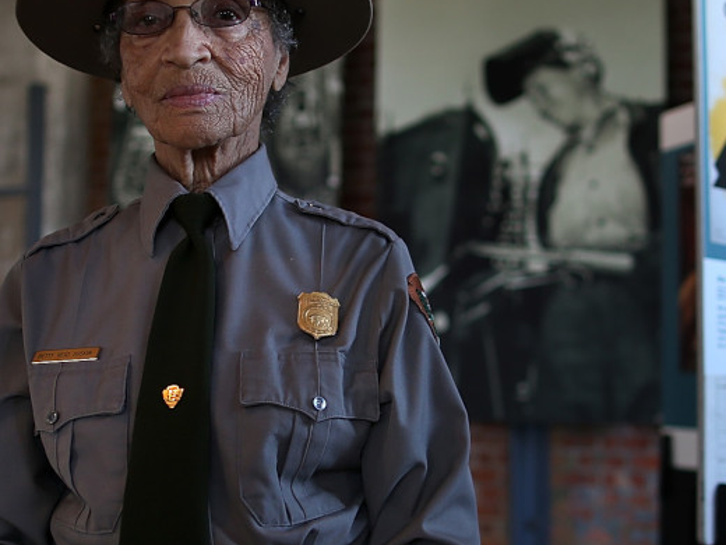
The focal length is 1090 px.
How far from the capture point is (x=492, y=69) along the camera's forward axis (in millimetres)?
4831

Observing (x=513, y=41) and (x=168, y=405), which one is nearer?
(x=168, y=405)

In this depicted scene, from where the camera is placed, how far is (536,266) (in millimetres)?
4668

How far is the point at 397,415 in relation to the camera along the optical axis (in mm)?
1263

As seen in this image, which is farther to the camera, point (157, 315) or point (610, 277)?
point (610, 277)

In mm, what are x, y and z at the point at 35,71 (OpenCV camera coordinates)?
(-1784, -1086, 5963)

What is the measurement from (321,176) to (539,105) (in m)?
1.05

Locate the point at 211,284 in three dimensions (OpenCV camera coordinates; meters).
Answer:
(-0.18, 0.01, 1.29)

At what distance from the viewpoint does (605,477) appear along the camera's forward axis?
4677mm

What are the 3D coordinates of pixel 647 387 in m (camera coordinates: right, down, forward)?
(1.18, 0.48, 4.51)

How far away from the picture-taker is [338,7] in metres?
1.49

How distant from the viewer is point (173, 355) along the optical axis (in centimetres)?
125

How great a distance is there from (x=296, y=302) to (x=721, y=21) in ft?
3.57

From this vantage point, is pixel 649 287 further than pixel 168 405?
Yes

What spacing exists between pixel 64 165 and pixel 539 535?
3.16 meters

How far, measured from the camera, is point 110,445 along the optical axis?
1.26 metres

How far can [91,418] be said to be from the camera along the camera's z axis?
128cm

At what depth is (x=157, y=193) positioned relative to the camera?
1.39m

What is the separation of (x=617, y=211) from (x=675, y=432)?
1622 millimetres

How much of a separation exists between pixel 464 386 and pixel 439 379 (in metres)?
3.43

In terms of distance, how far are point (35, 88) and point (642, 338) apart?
11.4ft
